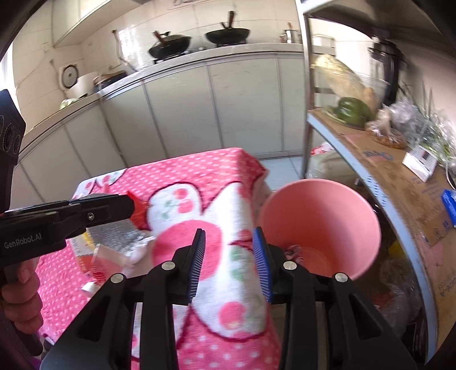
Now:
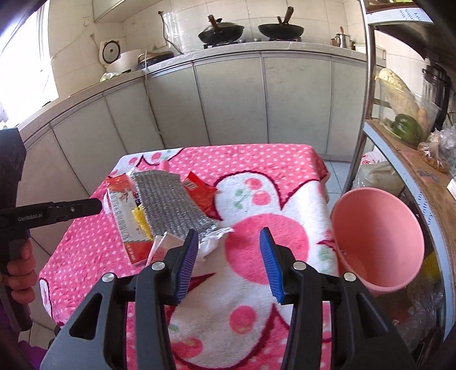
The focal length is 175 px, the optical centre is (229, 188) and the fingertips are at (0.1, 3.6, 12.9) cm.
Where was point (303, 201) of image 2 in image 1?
[223, 204]
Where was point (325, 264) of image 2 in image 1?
[237, 264]
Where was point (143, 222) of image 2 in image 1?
[89, 238]
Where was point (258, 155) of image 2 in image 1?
[188, 166]
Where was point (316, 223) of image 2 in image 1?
[232, 224]
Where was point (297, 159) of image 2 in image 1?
[223, 164]
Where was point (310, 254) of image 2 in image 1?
[223, 255]
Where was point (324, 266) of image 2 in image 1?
[236, 266]
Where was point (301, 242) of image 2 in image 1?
[217, 244]
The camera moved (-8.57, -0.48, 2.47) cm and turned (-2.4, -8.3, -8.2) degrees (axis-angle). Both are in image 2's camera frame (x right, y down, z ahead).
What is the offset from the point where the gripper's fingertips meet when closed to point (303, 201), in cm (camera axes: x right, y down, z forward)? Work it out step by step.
In image 1: (223, 204)
Lens distortion: too large to triangulate
Depth by eye ≈ 24.8 cm
Right of the camera ≈ 11.2 cm
Down from the camera ≈ 2.0 cm
Offset = (right, down, depth) − fingertips = (11.2, 2.0, 24.8) − (0.1, 3.6, 12.9) = (11.1, -1.6, 11.9) cm
Would the fingertips close on that exact spot? no
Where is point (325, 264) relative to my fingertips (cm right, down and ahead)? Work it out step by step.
In image 1: (237, 264)
Lens distortion: too large to triangulate
Depth by eye ≈ 16.5 cm
Right of the camera ≈ 11.0 cm
Down from the camera ≈ 8.7 cm
Offset = (right, down, depth) − fingertips = (11.0, 8.7, 16.5) − (0.1, 3.6, 12.9) = (10.9, 5.1, 3.6) cm
Would the fingertips close on that exact spot? no
